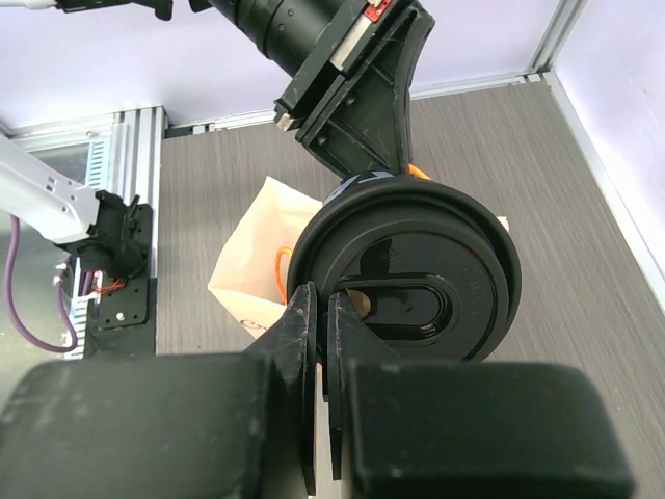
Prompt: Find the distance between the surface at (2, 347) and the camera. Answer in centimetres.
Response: About 58cm.

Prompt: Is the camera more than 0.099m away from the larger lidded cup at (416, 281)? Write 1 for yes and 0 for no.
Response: 1

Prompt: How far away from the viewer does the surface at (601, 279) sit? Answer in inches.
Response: About 23in.

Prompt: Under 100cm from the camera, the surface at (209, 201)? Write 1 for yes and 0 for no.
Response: 1

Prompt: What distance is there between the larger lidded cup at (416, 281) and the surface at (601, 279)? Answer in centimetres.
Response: About 56cm.

